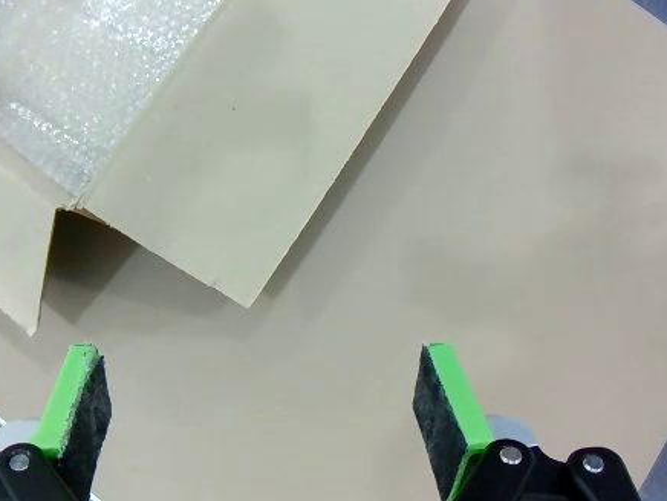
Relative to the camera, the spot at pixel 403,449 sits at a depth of 38.2 cm.
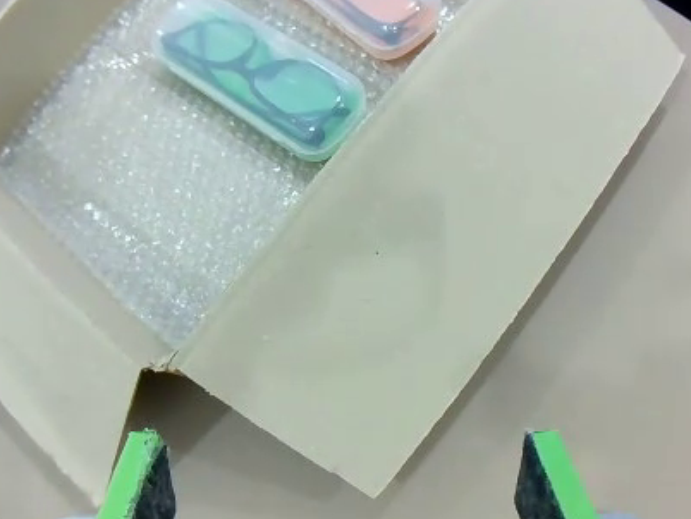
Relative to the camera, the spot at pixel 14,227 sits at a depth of 31.5 cm.
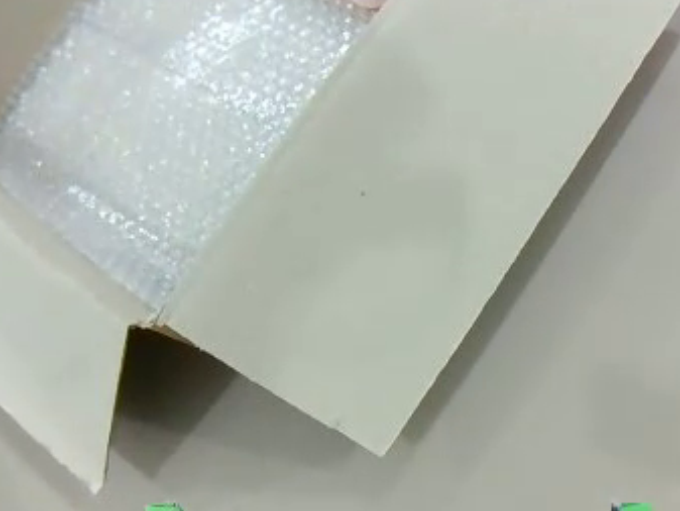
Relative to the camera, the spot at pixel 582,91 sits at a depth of 37.0 cm.
